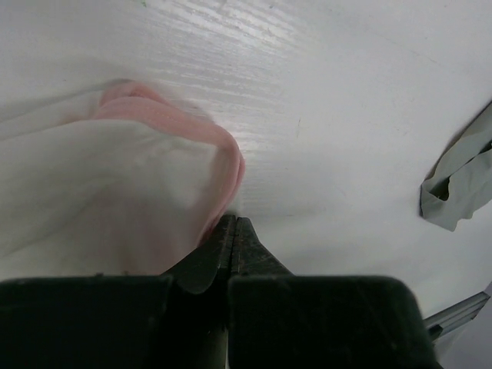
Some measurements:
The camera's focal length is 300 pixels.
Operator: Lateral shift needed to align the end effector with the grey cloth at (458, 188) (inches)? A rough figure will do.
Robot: Right 8 inches
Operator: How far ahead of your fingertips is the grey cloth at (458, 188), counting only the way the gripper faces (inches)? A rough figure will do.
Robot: 3 inches
